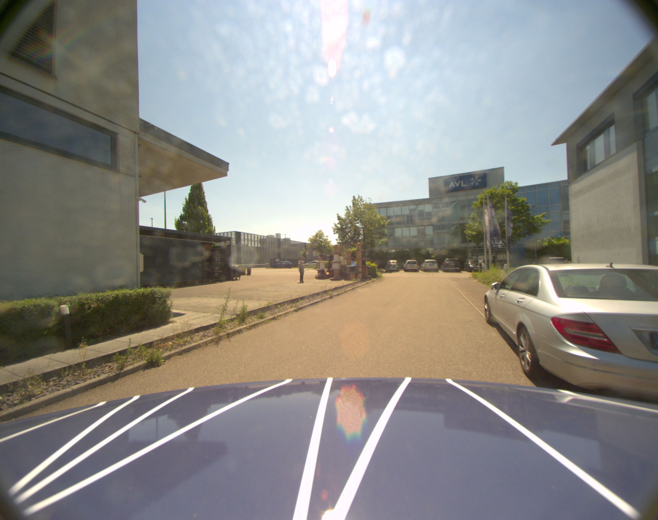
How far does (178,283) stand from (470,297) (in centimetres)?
1705

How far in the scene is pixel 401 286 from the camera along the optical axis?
48.5ft

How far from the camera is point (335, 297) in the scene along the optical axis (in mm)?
10981

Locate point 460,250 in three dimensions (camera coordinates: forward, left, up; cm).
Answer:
(3228, -1818, 173)

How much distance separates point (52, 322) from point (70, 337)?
0.47 m

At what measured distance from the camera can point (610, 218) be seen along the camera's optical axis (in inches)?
437

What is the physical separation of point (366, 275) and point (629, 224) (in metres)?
13.5

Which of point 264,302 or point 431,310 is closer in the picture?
point 431,310

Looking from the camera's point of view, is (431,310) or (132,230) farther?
(431,310)

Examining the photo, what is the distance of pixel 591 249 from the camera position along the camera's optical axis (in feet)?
41.3

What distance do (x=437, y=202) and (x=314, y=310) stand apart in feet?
117

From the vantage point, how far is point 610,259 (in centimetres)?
1119

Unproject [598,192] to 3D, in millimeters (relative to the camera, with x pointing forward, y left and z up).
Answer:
(11900, -13814, 3607)

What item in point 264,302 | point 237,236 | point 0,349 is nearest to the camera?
point 0,349

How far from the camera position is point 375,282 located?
58.0 ft

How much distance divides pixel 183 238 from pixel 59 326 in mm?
13233

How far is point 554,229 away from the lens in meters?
31.2

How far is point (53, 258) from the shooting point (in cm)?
454

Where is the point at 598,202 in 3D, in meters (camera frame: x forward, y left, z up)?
(11.90, -13.82, 3.09)

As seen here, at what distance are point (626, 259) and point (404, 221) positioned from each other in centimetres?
2988

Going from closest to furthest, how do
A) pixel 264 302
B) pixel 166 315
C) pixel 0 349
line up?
pixel 0 349
pixel 166 315
pixel 264 302

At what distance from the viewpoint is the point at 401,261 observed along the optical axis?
3508 cm

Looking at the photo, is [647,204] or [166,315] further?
[647,204]
